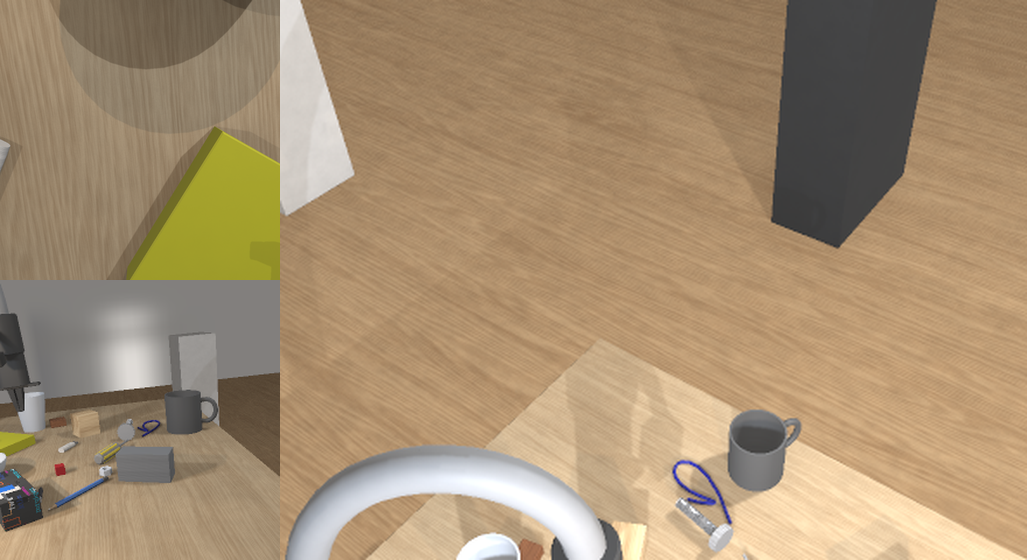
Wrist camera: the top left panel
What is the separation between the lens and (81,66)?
0.610 ft

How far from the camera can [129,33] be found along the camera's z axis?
18.2 centimetres

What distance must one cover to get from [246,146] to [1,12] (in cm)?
15.2

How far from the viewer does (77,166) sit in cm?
19.6

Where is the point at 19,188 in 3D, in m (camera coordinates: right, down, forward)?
(-0.074, 0.030, 0.199)

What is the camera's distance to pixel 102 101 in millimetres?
189

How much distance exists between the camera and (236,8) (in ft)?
0.589

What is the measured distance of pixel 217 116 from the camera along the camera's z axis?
0.190 m

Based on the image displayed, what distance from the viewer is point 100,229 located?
20.3cm

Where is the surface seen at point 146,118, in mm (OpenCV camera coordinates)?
(4, -13, 190)

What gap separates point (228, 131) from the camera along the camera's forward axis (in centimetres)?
19.1

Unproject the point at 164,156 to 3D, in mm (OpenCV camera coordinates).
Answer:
(14, 9, 194)

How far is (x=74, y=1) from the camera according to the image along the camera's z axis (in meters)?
0.180
